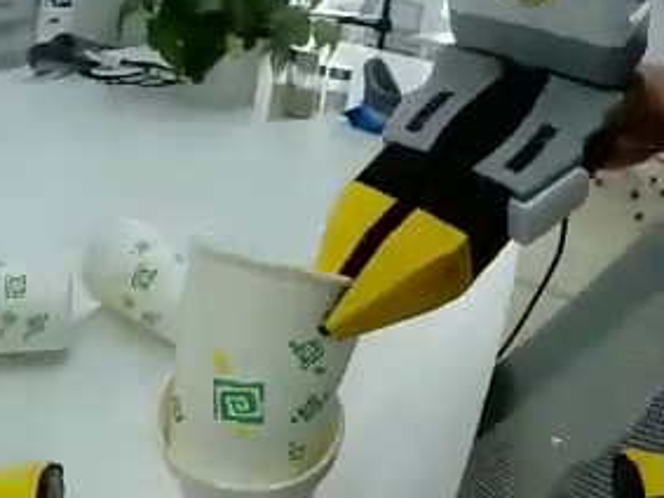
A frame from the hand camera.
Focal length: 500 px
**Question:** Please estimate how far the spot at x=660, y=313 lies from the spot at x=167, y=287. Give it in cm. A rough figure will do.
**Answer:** Approx. 31 centimeters.

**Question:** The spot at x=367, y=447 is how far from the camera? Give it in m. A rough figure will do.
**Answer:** Approx. 0.28 meters.

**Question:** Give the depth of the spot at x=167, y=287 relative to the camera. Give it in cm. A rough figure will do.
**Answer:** Approx. 31 centimeters.

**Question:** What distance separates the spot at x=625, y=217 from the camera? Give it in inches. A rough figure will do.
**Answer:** Approx. 116 inches.

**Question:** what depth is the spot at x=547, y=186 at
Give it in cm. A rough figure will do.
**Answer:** Approx. 15 centimeters.

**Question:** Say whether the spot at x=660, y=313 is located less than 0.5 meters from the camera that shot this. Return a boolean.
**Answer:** True

